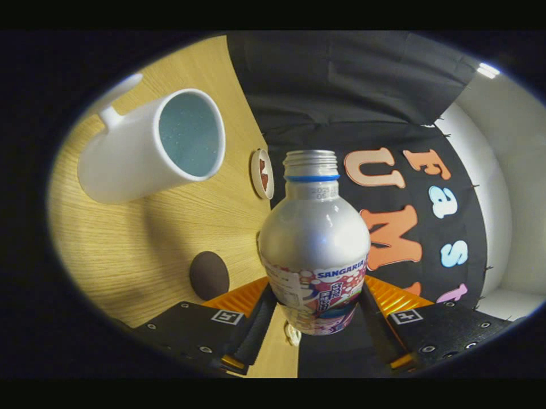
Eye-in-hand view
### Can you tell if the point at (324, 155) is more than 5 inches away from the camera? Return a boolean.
False

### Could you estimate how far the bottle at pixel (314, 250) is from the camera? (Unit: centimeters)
Around 8.3 centimeters.

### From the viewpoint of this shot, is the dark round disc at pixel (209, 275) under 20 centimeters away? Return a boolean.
False

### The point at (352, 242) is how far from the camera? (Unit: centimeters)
Around 8.5 centimeters.

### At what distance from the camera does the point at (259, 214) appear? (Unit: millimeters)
Around 577 millimeters.

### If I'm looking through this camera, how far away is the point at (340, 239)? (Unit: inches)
Around 3.3 inches.

